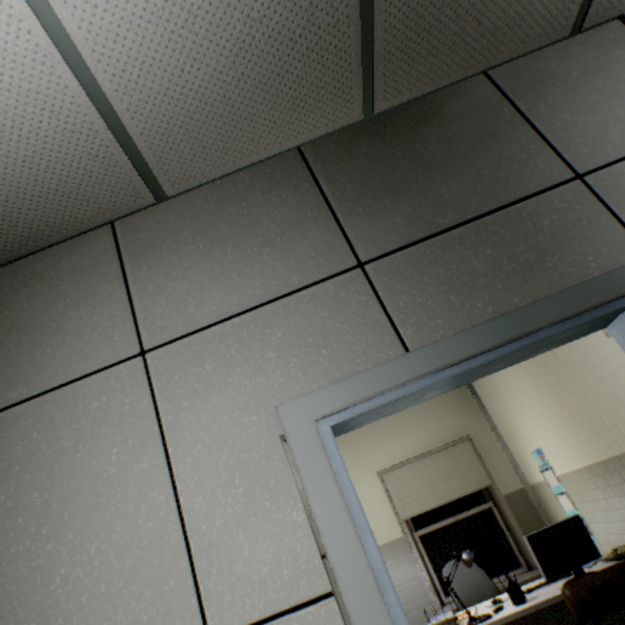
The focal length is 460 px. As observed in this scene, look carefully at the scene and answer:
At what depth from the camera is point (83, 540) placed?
1461 mm

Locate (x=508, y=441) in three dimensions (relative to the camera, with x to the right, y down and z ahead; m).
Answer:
(2.43, 1.62, 5.73)

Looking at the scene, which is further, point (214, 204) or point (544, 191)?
point (214, 204)

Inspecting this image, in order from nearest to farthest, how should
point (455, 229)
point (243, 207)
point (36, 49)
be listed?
point (36, 49) < point (455, 229) < point (243, 207)

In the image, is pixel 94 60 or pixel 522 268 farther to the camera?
pixel 522 268

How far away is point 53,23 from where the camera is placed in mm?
1373

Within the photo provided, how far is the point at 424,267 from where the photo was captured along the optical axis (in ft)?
5.78

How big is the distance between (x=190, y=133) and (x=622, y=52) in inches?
75.5

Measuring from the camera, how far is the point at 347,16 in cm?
169

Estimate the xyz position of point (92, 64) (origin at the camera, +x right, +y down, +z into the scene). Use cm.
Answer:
(-72, -80, 149)

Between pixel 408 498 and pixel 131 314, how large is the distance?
5.14 meters

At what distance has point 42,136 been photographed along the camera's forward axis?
1615 millimetres

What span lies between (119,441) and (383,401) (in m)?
0.95

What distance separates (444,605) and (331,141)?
18.5ft

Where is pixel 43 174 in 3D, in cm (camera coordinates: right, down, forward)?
(-104, -52, 174)

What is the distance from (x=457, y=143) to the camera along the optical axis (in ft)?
6.60

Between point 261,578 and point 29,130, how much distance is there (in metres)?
1.68

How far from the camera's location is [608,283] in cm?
161

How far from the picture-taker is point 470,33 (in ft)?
6.42

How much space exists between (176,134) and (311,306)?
2.84 feet

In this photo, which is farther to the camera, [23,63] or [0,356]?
[0,356]

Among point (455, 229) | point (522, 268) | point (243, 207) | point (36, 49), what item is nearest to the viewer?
point (36, 49)

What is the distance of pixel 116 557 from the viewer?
4.68 ft
